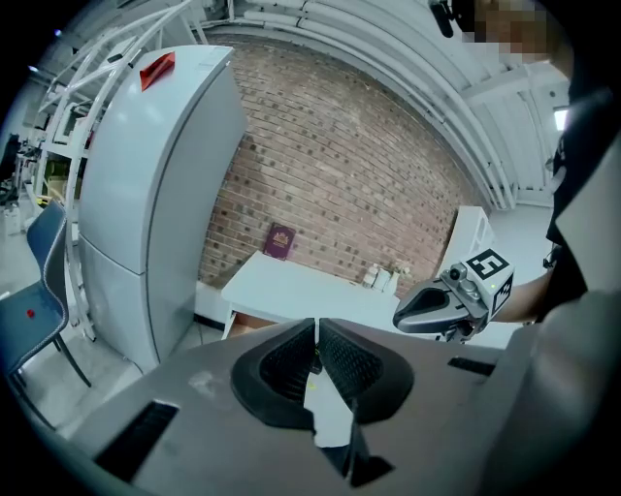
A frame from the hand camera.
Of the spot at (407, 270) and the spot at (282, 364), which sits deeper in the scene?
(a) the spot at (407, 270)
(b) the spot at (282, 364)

a

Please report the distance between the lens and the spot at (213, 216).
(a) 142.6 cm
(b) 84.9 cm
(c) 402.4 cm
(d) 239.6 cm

b

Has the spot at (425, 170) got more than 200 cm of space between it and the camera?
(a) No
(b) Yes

a

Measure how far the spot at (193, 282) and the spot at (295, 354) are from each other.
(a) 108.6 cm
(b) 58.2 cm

a

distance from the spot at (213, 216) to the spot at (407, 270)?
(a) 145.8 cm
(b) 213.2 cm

a

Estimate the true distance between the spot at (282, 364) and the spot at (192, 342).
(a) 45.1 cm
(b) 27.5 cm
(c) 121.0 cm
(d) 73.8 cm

c

